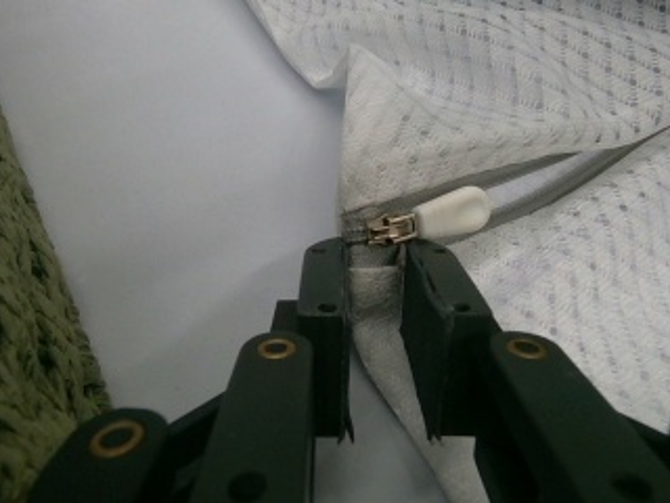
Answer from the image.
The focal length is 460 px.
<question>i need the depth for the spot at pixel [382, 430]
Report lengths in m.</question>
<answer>I'd estimate 0.099 m.</answer>
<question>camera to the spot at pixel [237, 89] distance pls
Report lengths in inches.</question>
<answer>Roughly 6.2 in.</answer>
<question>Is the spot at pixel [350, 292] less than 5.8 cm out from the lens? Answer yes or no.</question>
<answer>no</answer>
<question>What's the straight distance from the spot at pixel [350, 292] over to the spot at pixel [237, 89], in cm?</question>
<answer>Roughly 9.7 cm.</answer>
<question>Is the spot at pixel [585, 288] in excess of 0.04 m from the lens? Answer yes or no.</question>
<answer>yes</answer>
